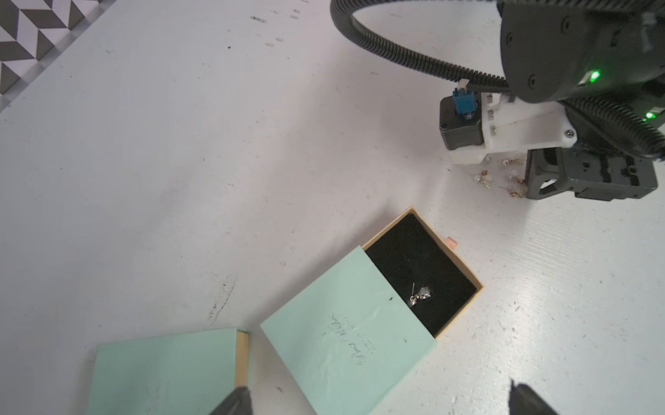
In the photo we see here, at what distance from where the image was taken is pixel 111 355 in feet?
0.704

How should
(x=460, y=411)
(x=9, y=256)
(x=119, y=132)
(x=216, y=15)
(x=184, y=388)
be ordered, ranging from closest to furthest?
(x=184, y=388) → (x=460, y=411) → (x=9, y=256) → (x=119, y=132) → (x=216, y=15)

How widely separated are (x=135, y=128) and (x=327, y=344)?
283 millimetres

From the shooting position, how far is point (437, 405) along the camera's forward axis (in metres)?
0.229

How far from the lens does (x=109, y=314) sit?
26.2cm

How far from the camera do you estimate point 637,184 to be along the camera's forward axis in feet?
0.649

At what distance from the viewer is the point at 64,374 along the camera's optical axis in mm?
247

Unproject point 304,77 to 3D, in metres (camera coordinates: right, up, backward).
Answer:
(-0.030, 0.138, -0.351)

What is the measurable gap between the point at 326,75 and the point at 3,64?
1.085 feet

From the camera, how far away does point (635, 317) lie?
0.250 m

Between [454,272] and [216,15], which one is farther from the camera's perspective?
[216,15]

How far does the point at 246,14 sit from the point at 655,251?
508mm

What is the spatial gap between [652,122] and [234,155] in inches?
12.59

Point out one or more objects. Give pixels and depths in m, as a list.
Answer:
- single earring (420, 293): 0.242 m
- black-lined drawer (424, 252): 0.252 m

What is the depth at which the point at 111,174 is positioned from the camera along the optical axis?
0.312 metres

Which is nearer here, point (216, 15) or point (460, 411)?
point (460, 411)

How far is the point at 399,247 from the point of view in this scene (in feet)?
0.831

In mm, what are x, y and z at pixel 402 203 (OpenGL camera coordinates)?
(69, 3, -291)
